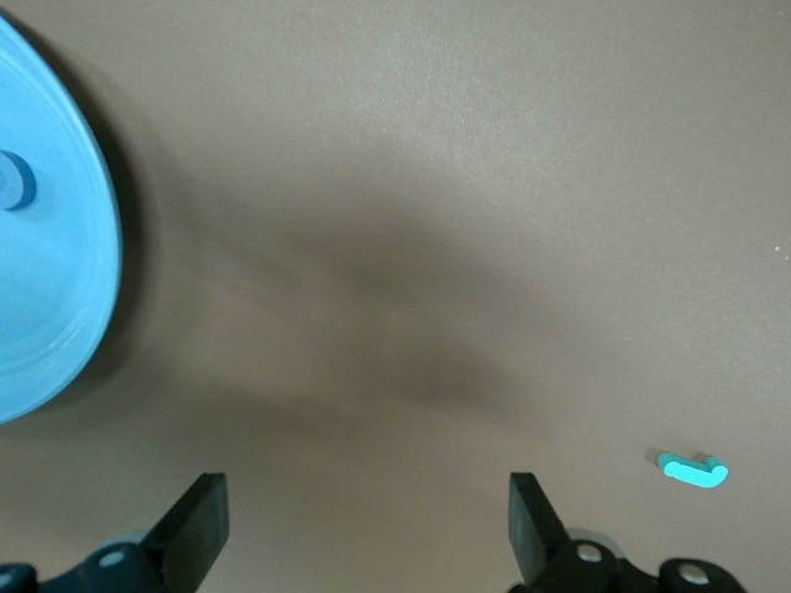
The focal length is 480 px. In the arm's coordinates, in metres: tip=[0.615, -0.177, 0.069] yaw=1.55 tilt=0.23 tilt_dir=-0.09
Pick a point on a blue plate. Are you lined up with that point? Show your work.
Blue plate: pixel (58, 213)
Where the gripper would land: (380, 378)
Gap right in the image ~ -0.138 m
Gap up in the image ~ 0.085 m
Image right, in the arm's axes = (cos(yaw), sin(yaw)) = (cos(1.55), sin(1.55)) = (0.021, 1.000)
Image up, in the arm's axes = (-sin(yaw), cos(yaw)) = (-1.000, 0.021)
Move = gap right * image right + gap up * image up = -0.138 * (0.021, 1.000) + 0.085 * (-1.000, 0.021) = (-0.088, -0.136) m
Target = tip + move = (0.615, -0.177) + (-0.088, -0.136) = (0.527, -0.313) m
Distance to move = sqrt((-0.088)**2 + (-0.136)**2) = 0.162 m
Lined up (within 0.02 m)? 0.162 >= 0.02, so no
